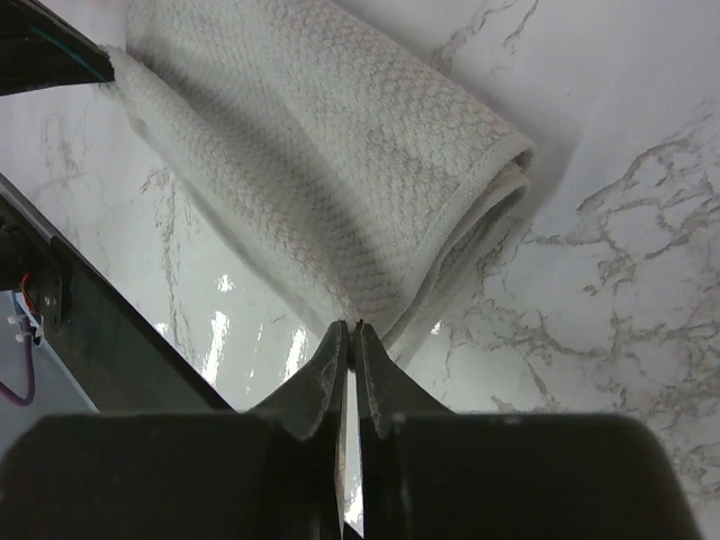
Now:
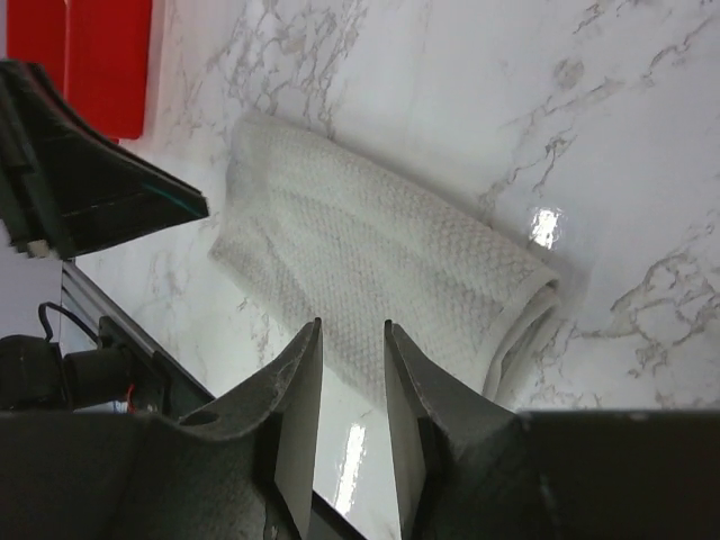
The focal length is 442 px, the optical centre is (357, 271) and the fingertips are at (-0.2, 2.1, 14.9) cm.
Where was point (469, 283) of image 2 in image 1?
[415, 148]
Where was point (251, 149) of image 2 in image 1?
out of view
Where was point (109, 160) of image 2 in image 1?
out of view
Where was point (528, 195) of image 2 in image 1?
[496, 50]
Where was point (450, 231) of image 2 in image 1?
[399, 74]
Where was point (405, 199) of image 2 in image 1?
[342, 28]
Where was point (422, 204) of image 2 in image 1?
[364, 37]
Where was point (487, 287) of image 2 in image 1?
[441, 154]
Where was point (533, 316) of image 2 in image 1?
[494, 200]
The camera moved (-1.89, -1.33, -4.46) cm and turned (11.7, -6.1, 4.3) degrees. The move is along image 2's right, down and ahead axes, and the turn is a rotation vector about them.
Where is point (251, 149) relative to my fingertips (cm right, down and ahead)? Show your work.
Match in image 1: out of view, so can't triangulate
Depth ~ 30.8 cm
Right of the camera ~ -7.5 cm
Down from the camera ~ -8.6 cm
From the fingertips = (right, down, depth) - fingertips = (-7.5, -8.6, 30.8) - (-0.2, 2.1, 14.9) = (-7.3, -10.7, 15.9) cm
Is that point where the fingertips would close? no
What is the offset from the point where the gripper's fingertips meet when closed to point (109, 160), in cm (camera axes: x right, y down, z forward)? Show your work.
Match in image 1: out of view, so can't triangulate
Depth ~ 24.2 cm
Right of the camera ~ -13.8 cm
Down from the camera ~ -6.2 cm
From the fingertips = (right, down, depth) - fingertips = (-13.8, -6.2, 24.2) - (-0.2, 2.1, 14.9) = (-13.6, -8.3, 9.3) cm
Is that point where the fingertips would close? no
